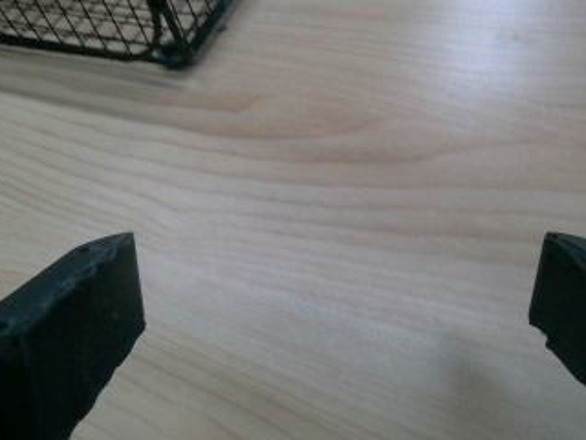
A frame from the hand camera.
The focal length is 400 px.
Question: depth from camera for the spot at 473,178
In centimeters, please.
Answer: About 14.6 centimeters.

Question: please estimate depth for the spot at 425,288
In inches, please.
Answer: I'd say 5.0 inches.

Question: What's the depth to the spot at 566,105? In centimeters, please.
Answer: About 15.8 centimeters.

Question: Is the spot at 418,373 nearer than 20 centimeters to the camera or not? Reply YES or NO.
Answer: YES

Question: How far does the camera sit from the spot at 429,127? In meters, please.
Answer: I'd estimate 0.160 meters.

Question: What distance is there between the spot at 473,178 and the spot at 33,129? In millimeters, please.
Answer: ~194 millimeters

